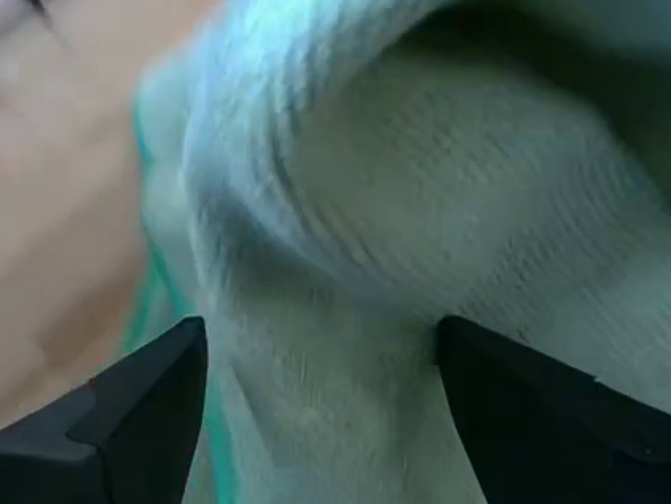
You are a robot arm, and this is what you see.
How far does the camera sit from the point at 284,122? Roughly is fine. Reply in plain English.
In camera coordinates, the point at 284,122 has a depth of 81 millimetres.
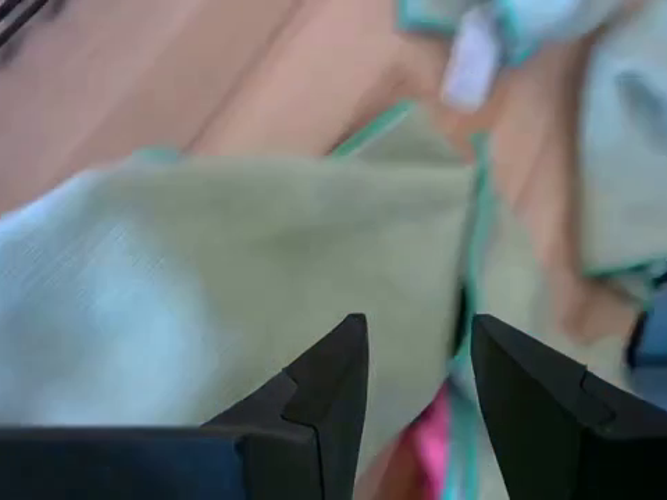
How far does the camera sit from the point at 355,90? Roughly is fine. Reply in plain English.
In camera coordinates, the point at 355,90 has a depth of 250 millimetres.
